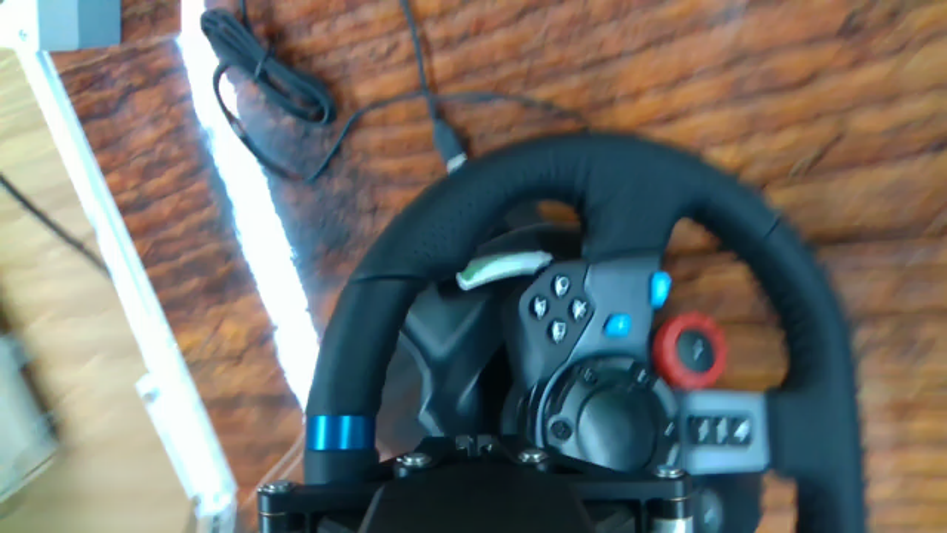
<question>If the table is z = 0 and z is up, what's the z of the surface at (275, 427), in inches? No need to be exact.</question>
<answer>0 inches</answer>
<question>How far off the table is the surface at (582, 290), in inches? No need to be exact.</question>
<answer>6 inches</answer>
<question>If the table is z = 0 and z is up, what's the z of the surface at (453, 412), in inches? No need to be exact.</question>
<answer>6 inches</answer>
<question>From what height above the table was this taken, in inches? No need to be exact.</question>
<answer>17 inches</answer>
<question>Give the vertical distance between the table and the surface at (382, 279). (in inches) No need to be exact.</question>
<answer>8 inches</answer>
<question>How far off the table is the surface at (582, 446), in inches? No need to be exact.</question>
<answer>7 inches</answer>
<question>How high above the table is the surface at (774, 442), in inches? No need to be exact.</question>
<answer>5 inches</answer>
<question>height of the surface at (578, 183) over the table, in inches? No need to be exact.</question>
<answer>5 inches</answer>
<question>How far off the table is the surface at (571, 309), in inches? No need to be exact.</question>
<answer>6 inches</answer>
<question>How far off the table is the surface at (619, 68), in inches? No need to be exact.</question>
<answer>0 inches</answer>
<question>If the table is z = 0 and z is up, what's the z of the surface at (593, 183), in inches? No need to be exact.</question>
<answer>5 inches</answer>
